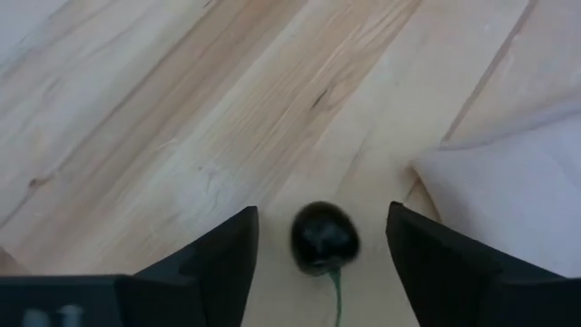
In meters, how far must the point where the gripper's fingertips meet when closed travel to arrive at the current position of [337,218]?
0.012

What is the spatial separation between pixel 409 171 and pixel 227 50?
103mm

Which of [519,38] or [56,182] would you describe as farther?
[519,38]

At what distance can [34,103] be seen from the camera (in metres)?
0.129

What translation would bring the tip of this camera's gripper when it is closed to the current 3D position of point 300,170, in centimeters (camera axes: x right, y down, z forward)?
(-0.7, -1.7, 2.0)

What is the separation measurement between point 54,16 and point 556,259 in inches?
9.70

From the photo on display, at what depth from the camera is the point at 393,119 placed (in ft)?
0.452

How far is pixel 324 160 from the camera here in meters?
0.131

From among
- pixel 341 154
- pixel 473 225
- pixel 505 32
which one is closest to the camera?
pixel 473 225

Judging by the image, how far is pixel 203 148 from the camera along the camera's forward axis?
0.424 feet

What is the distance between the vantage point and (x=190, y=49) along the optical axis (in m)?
0.140

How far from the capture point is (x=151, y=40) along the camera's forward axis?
0.139 meters

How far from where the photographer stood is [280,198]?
4.98 inches

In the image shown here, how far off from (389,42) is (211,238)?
5.04 inches

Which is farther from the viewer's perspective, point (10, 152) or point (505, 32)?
point (505, 32)

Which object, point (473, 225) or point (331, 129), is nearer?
point (473, 225)

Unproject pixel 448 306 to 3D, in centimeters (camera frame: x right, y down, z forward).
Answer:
(3.7, 3.4, 7.0)

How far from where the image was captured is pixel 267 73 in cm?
13.9

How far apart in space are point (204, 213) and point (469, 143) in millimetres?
123

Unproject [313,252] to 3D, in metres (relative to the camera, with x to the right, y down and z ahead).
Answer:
(0.008, 0.033, 0.113)

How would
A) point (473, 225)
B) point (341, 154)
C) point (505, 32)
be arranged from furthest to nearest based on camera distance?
point (505, 32), point (341, 154), point (473, 225)

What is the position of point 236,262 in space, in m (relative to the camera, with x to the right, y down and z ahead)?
(-0.015, 0.026, 0.078)

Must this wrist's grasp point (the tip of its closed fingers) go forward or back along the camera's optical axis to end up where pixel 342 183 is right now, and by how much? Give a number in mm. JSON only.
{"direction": "forward", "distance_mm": 20}

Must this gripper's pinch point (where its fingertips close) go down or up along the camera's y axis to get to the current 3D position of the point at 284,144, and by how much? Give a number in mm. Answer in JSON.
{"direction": "up", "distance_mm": 29}

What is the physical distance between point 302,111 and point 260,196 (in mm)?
44

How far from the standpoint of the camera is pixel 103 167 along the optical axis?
12.5 cm
